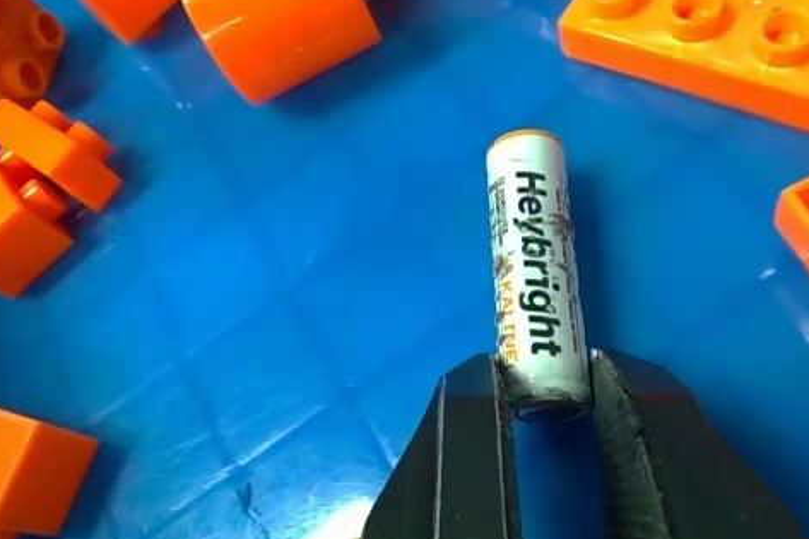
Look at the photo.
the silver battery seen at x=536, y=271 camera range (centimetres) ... 10.3
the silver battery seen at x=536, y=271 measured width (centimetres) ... 1.3
